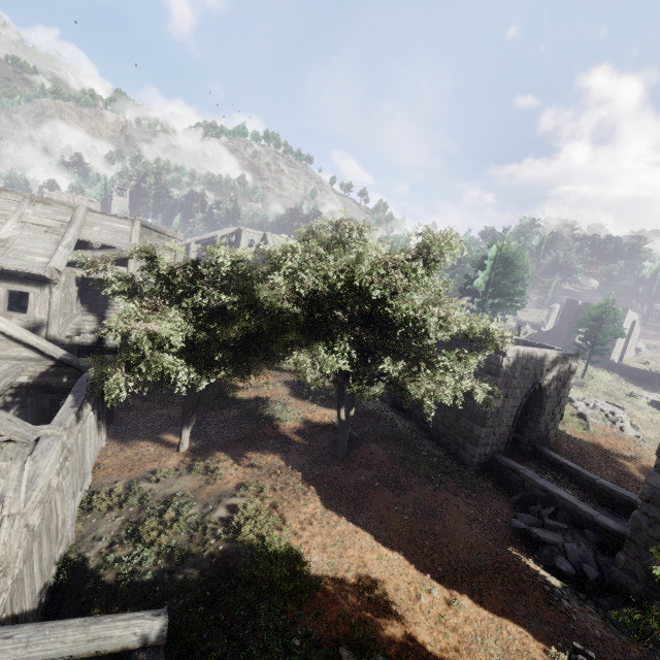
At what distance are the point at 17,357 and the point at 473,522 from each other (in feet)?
51.5

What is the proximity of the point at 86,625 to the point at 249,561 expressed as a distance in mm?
3684

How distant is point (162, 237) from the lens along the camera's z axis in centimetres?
1925

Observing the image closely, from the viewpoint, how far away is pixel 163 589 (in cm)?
754

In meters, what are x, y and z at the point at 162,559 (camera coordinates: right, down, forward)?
(-4.17, 5.71, 8.21)

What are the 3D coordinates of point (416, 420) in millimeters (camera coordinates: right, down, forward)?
(4169, 4369, 15977)

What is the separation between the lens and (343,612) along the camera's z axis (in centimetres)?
701

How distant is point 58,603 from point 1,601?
3.45m

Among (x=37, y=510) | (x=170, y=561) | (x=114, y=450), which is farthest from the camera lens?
(x=114, y=450)

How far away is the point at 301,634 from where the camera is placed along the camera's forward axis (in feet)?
21.6

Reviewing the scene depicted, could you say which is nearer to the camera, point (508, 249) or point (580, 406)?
point (580, 406)

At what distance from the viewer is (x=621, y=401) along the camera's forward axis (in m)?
26.1

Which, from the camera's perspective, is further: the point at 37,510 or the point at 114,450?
the point at 114,450

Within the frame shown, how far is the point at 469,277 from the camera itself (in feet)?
99.5

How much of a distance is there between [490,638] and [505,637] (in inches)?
14.5

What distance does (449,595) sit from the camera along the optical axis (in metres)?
7.91

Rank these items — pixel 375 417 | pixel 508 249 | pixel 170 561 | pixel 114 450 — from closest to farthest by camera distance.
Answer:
pixel 170 561 < pixel 114 450 < pixel 375 417 < pixel 508 249

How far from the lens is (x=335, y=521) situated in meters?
9.25

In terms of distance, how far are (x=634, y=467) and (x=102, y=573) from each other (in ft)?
73.8

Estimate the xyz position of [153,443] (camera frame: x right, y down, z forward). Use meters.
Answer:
(-7.00, 4.51, 13.05)

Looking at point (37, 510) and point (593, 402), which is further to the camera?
point (593, 402)

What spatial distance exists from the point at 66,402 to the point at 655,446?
2924 centimetres

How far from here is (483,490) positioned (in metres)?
12.2
